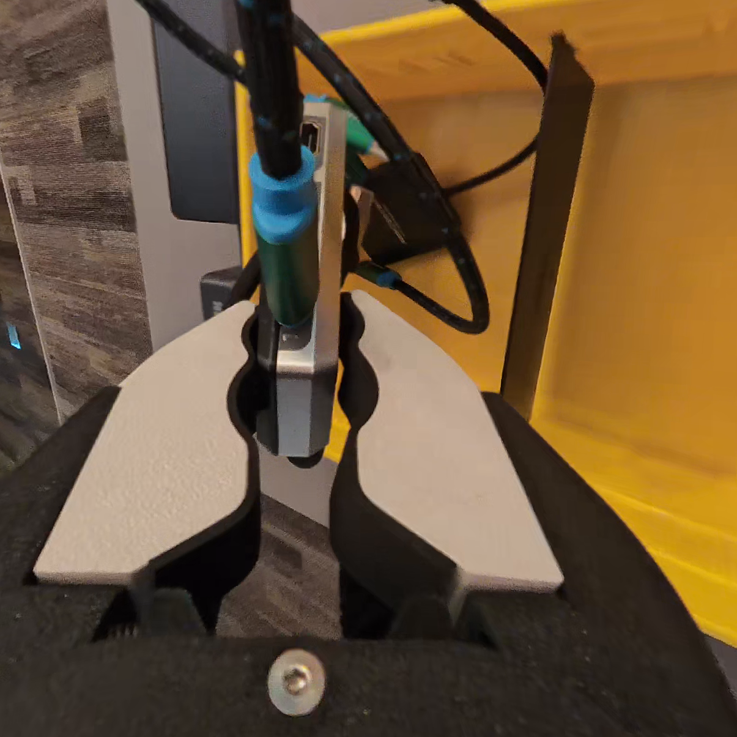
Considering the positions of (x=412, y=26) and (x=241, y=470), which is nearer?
(x=241, y=470)

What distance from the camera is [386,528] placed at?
0.071 meters

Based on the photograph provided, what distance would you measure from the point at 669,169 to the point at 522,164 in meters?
0.066

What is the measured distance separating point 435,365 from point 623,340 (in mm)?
212

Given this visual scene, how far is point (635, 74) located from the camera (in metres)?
0.228

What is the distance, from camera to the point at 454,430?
0.293 ft

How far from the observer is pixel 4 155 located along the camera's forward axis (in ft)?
6.673

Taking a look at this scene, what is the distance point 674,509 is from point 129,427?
0.258 metres

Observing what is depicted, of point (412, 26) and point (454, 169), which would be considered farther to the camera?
point (454, 169)

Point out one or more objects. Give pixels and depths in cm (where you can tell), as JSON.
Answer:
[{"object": "yellow plastic bin", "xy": [701, 194], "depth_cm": 24.1}, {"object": "slim silver hdmi switch", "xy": [332, 264]}, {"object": "blue collar", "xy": [282, 194], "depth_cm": 7.5}, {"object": "empty port", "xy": [310, 134]}, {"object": "dark divider", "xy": [548, 207], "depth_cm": 23.0}]

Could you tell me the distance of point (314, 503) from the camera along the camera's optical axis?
462 mm

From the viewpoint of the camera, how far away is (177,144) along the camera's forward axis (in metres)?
0.409

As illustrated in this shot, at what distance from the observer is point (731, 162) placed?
0.761 feet

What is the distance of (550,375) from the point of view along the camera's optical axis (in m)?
0.307

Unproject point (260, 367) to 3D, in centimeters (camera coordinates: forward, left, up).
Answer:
(10.1, 2.3, 0.0)

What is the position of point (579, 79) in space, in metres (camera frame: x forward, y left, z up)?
(0.218, -0.089, 0.125)

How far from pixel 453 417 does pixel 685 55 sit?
20.3cm
